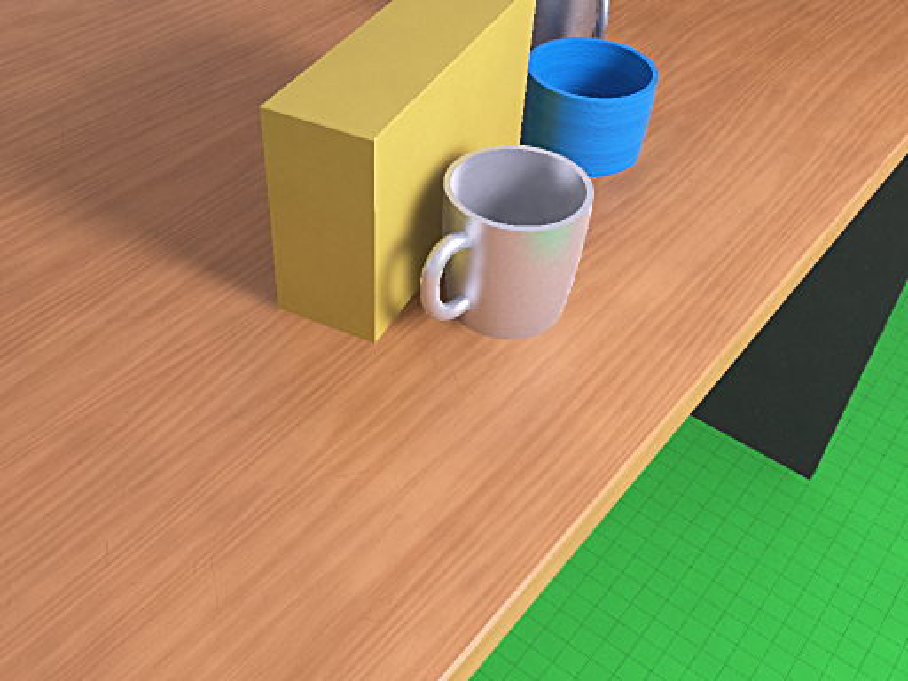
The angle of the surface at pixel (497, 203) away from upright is 4°.
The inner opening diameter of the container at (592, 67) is 83 millimetres.
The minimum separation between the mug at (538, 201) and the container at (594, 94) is 103 millimetres.
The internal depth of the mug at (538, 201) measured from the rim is 77 millimetres.
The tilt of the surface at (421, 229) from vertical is 0°.
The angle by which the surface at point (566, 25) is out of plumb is 0°.
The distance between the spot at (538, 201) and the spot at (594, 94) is 197 millimetres.
